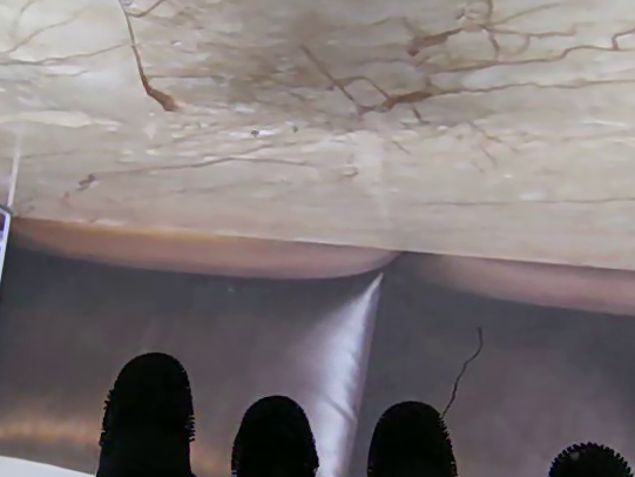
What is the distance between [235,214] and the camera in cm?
45.0

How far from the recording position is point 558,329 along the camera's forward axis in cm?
46.7

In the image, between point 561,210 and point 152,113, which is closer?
point 152,113

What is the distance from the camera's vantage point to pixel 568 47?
0.173 metres

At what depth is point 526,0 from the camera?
0.154 metres

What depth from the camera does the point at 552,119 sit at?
22.0cm

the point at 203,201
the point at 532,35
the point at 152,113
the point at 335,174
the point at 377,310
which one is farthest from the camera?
the point at 377,310

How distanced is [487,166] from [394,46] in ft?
0.353

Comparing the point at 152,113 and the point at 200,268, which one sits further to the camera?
the point at 200,268

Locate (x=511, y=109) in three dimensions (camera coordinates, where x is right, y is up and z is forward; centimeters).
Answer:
(6.3, 4.1, 21.7)

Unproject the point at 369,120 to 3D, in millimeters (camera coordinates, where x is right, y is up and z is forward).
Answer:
(18, 42, 242)

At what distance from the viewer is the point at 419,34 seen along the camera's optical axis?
0.175m

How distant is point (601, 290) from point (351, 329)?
7.18 inches

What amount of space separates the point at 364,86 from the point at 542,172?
10.2 cm

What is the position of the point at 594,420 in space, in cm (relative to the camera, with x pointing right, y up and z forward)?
(19.1, -12.6, 44.2)

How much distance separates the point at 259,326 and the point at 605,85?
367 millimetres

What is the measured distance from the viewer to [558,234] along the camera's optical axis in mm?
382

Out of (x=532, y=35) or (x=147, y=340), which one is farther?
(x=147, y=340)

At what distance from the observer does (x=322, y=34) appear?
182 millimetres

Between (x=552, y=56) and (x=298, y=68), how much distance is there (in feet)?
0.241

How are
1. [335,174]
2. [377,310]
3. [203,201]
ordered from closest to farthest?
[335,174] → [203,201] → [377,310]

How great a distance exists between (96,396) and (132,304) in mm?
83

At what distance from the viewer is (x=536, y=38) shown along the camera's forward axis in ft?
0.558
